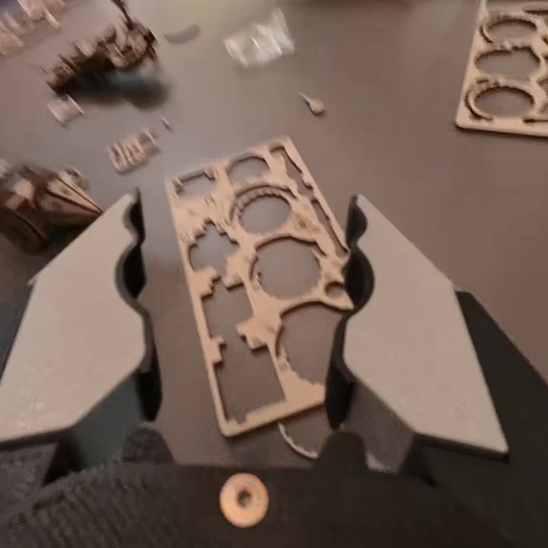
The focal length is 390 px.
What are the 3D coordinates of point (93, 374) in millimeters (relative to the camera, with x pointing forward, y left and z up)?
(70, 32, -17)

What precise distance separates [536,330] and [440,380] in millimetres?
138

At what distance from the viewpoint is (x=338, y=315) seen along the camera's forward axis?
0.655ft

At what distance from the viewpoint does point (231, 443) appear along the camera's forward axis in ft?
0.590

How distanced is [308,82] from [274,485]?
297mm

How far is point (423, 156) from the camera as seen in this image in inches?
9.43

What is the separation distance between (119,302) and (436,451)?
6.4cm

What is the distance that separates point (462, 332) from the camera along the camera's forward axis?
83 millimetres

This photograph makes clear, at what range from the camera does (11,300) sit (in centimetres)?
8.3

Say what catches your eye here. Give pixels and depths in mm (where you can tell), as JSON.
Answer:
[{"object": "grey table", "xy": [489, 267], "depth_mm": 201}, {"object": "clear plastic bag", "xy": [261, 43]}, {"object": "partly built wooden model", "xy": [107, 56], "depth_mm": 305}, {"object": "small wooden sub-assembly", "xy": [42, 210], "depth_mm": 230}, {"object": "punched-out wooden sheet", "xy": [261, 282], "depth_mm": 215}]

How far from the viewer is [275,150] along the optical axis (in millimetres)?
262

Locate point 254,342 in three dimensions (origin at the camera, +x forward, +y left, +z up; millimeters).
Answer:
(197, 10, -31)

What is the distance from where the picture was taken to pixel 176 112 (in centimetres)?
30.0

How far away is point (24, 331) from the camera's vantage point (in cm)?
7.6
